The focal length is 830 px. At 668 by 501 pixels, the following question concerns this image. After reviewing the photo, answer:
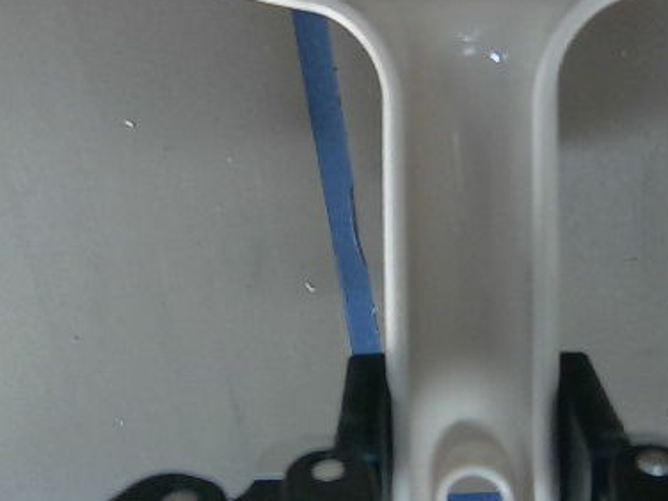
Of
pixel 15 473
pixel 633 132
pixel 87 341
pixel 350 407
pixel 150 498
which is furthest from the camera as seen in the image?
pixel 15 473

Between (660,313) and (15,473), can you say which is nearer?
(660,313)

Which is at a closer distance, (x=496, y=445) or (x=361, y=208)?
(x=496, y=445)

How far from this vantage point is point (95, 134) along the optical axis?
10.46 inches

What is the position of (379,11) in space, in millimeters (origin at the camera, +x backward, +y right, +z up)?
(-154, 8, 45)

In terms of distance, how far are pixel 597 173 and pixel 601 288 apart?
0.121 ft

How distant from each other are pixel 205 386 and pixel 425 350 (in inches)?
6.12

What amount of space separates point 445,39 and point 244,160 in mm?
115

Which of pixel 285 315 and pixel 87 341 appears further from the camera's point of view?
pixel 87 341

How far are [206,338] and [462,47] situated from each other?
163 millimetres

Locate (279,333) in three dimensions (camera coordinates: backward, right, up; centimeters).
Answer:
(-27.9, -1.8, -2.7)

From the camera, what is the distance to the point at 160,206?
27.0 centimetres

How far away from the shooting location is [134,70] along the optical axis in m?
0.254

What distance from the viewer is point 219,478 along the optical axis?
1.007 ft

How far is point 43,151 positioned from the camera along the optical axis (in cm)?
27.2

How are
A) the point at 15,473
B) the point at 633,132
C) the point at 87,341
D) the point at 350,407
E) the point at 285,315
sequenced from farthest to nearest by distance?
the point at 15,473 > the point at 87,341 > the point at 285,315 > the point at 633,132 > the point at 350,407

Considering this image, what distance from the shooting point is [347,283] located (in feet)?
0.873

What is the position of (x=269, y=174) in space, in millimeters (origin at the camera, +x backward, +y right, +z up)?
(-258, -20, 23)

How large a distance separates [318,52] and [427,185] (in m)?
0.100

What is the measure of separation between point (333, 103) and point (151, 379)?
0.119 metres

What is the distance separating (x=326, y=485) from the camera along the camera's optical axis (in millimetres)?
109

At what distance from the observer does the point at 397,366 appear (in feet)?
0.496

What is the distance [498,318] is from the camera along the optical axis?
15.2 centimetres
